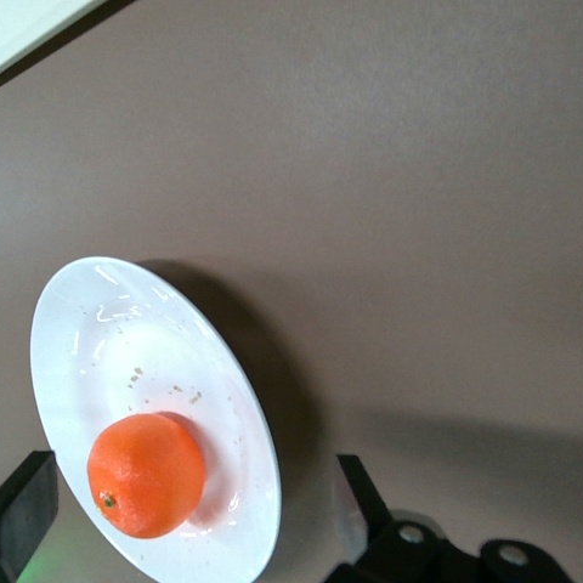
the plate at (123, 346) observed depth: 33.4 centimeters
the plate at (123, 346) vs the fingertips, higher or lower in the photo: Higher
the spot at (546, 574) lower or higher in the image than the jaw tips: Lower
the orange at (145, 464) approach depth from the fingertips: 10.6 centimeters
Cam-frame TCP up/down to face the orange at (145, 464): Down
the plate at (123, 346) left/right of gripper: Left
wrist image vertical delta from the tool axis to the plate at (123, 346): Up by 0.2 centimeters
